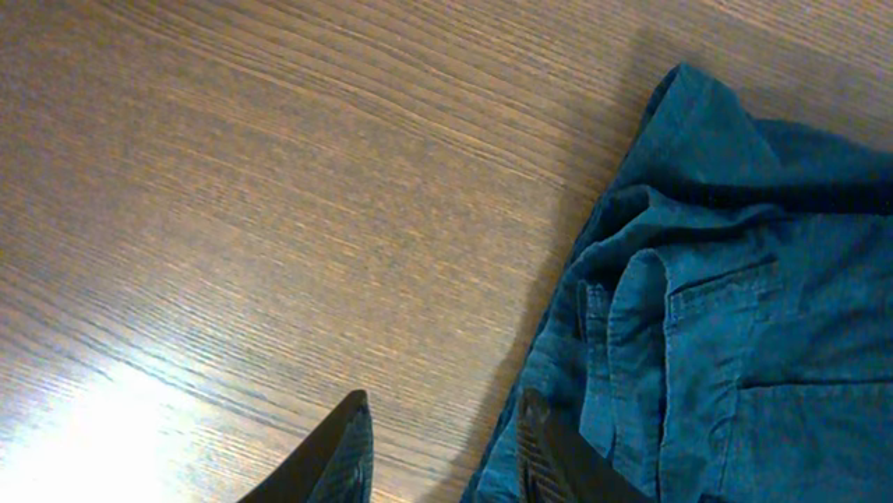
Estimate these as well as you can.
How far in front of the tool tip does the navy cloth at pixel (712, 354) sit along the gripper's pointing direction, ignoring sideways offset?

That'd be 10.3 centimetres.

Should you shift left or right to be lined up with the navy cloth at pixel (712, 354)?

Right.

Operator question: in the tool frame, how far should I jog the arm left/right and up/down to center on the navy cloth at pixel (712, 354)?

Move 12.8 centimetres to the right and 6.7 centimetres down.

